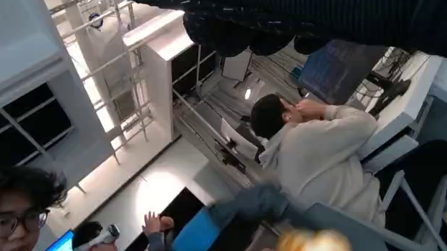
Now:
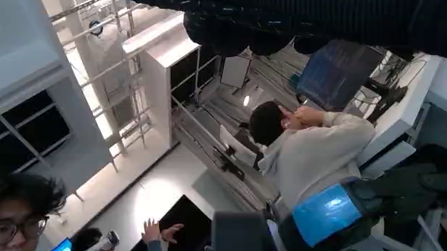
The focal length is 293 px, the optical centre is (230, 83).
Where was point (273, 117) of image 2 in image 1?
[275, 110]
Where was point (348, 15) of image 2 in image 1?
on the gripper
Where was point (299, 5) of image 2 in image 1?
on the gripper
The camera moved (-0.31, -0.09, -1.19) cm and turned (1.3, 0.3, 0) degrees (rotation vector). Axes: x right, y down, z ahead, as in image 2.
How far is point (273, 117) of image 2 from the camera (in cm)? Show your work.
Same point in image 1: (275, 110)
Lens distortion: small
Corrected for the turn = (275, 110) rotated by (-1.3, -0.3, 0) degrees = (274, 117)
Disparity in x = 274 - 273 = 1 px, too small to triangulate
Depth by eye ≈ 136.8 cm
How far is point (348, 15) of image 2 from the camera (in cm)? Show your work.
Same point in image 1: it moves with the camera, so can't triangulate
Depth by eye ≈ 6.1 cm
